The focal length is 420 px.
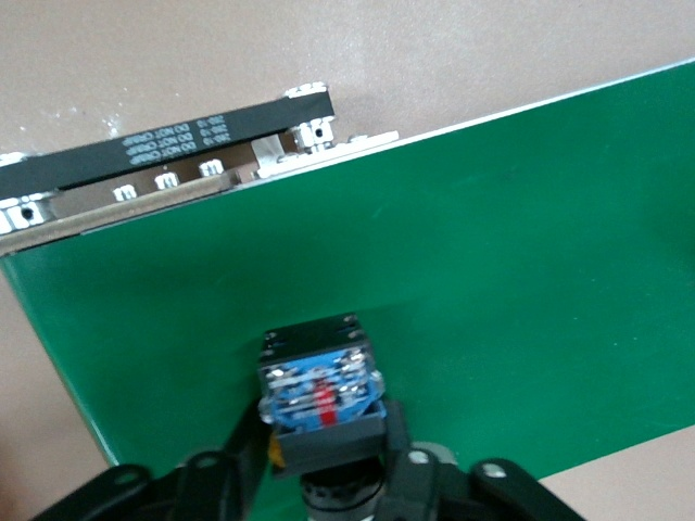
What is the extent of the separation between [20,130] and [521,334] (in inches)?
8.78

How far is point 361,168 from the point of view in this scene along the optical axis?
0.445 ft

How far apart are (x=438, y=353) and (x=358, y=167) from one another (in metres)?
0.073

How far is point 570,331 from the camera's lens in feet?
0.527

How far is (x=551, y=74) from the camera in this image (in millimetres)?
205

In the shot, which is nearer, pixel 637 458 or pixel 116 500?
pixel 116 500

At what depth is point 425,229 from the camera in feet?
0.471

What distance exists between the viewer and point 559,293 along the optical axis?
156 millimetres

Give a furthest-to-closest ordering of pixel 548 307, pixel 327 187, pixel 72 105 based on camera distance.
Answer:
pixel 72 105
pixel 548 307
pixel 327 187

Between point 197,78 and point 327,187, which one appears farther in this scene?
point 197,78

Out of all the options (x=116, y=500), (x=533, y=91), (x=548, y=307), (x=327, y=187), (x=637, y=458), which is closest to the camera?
(x=116, y=500)

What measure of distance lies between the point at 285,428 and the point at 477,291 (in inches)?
3.17

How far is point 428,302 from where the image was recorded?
15.0 centimetres

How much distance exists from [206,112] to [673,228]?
0.196m

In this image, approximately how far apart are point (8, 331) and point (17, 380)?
0.026m

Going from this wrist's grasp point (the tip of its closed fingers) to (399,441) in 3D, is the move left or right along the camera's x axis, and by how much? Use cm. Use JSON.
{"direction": "right", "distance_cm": 2.5}

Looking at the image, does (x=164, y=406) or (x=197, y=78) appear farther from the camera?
(x=197, y=78)

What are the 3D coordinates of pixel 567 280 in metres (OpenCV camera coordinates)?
(0.080, 0.006, 0.155)

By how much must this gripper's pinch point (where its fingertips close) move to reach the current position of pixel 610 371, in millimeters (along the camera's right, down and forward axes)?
(115, -19, 3)

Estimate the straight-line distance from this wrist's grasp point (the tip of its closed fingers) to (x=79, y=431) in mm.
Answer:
143

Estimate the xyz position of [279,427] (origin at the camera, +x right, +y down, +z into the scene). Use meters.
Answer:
(-0.022, 0.050, 0.128)

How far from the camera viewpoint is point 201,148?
14.2 cm

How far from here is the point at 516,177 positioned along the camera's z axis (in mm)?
143

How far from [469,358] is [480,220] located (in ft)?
0.171

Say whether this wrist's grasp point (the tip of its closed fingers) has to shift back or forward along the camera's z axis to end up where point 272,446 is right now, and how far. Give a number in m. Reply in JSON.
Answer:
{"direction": "back", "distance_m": 0.032}

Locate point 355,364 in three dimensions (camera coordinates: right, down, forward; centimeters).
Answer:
(0.1, 3.0, 12.9)

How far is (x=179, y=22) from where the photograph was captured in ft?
0.579
